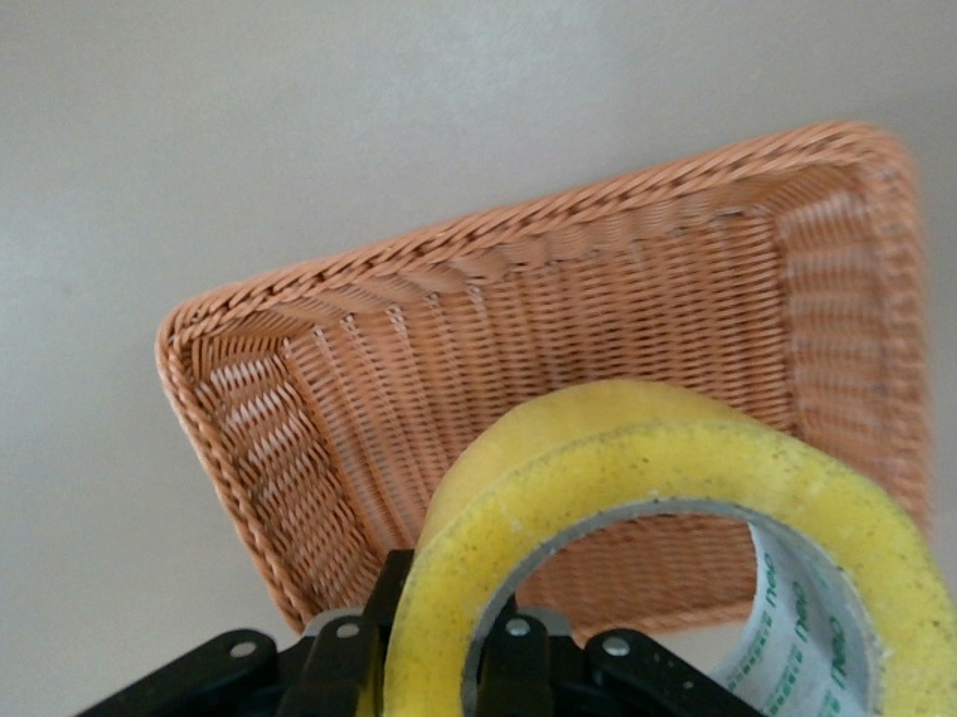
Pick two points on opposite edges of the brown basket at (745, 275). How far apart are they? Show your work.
Physical size ≈ 34.3 cm
Edges: (191, 437), (919, 316)
Apparent size = √((919 − 191)² + (437 − 316)²) = 738 px
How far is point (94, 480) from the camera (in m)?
0.375
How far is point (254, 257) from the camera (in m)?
0.316
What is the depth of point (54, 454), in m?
0.370
